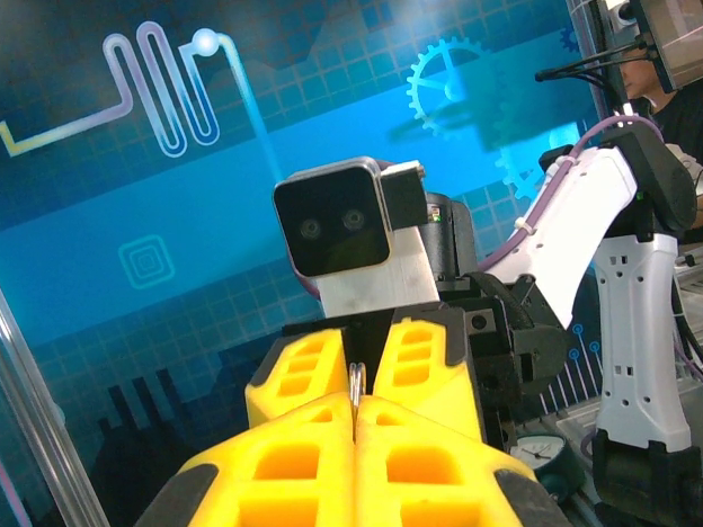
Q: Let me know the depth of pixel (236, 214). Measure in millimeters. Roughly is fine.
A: 687
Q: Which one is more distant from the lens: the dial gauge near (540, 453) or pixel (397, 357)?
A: dial gauge near (540, 453)
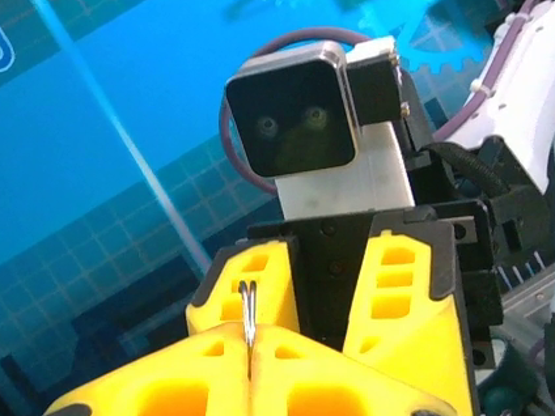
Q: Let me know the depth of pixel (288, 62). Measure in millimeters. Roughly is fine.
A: 173
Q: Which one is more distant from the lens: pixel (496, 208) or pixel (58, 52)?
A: pixel (58, 52)
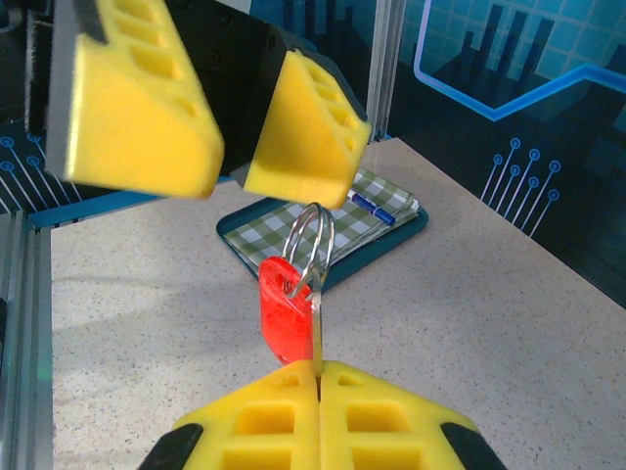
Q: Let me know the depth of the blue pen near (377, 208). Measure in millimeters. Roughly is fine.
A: 637
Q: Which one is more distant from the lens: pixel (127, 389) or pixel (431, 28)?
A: pixel (431, 28)
